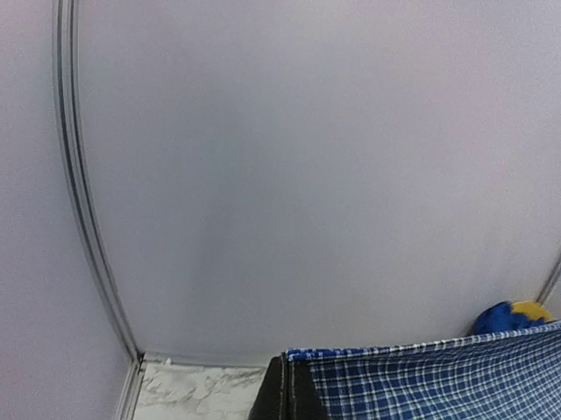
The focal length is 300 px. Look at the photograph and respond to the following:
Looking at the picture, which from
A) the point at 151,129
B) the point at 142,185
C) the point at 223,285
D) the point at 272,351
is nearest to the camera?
the point at 151,129

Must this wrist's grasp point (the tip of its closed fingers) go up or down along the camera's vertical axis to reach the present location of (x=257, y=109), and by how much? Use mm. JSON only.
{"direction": "up", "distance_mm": 209}

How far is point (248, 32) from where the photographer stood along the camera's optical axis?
14.23 inches

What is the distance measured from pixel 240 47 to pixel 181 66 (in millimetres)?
89

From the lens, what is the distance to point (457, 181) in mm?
492

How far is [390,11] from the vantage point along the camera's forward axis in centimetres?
35.6

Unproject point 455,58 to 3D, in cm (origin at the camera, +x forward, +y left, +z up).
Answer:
(39.0, -28.3, 26.4)

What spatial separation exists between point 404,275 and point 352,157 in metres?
0.284

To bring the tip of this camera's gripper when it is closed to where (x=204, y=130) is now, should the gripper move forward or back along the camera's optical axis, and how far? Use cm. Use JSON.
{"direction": "forward", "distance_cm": 32.7}

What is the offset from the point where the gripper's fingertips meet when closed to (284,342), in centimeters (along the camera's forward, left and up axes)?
(54.1, 0.5, -23.6)

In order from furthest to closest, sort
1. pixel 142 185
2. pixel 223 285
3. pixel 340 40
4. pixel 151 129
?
pixel 223 285
pixel 142 185
pixel 151 129
pixel 340 40

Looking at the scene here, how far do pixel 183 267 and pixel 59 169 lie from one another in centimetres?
28.5

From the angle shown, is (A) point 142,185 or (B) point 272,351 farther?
(B) point 272,351

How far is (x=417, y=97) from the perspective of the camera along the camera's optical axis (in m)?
0.419

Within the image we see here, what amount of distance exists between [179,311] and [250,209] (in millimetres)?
281

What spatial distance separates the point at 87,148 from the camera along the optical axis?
16.12 inches

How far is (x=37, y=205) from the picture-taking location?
0.325 metres

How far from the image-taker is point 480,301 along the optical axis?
0.654 m

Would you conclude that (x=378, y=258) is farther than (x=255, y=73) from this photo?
Yes

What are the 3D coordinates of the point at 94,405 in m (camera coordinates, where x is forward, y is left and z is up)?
(0.409, 0.374, -0.370)

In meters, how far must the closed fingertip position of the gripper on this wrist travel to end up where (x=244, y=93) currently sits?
0.390

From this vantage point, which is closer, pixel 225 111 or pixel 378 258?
pixel 225 111

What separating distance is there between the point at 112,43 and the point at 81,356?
1.753ft

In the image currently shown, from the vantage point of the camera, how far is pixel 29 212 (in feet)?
1.006

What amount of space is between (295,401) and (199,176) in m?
0.424

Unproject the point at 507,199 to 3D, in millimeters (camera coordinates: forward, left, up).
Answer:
(521, -485, 35)

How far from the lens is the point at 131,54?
1.161 feet
